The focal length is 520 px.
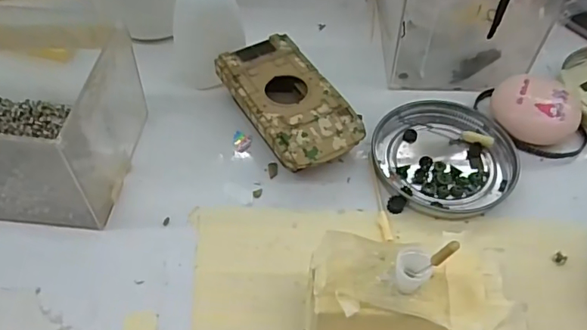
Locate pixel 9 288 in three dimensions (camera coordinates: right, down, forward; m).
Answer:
(-0.135, 0.059, 0.249)

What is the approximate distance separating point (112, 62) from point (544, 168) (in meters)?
0.24

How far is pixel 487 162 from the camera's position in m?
0.30

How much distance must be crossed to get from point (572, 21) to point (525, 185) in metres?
0.15

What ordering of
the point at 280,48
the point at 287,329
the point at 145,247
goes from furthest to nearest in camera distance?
the point at 280,48 → the point at 145,247 → the point at 287,329

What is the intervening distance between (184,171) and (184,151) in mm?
15

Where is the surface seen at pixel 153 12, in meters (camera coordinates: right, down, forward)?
(-0.092, -0.100, 0.344)

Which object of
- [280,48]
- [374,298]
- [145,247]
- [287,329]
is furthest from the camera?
[280,48]

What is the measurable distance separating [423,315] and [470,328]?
0.02 m

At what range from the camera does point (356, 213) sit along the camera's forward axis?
0.28 metres

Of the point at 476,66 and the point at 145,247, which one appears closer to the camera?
the point at 145,247

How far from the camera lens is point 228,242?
0.868ft

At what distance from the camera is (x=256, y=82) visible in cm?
30.6

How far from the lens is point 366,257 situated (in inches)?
8.74

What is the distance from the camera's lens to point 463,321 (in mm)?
206

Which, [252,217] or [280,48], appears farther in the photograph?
[280,48]

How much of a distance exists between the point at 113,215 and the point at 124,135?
5.4 cm

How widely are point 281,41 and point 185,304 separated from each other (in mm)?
171

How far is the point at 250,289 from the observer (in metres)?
0.25

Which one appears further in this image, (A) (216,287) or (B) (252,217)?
(B) (252,217)

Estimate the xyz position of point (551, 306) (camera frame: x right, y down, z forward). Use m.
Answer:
(0.121, 0.066, 0.244)

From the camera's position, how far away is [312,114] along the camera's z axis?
11.41 inches

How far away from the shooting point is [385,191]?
11.14 inches
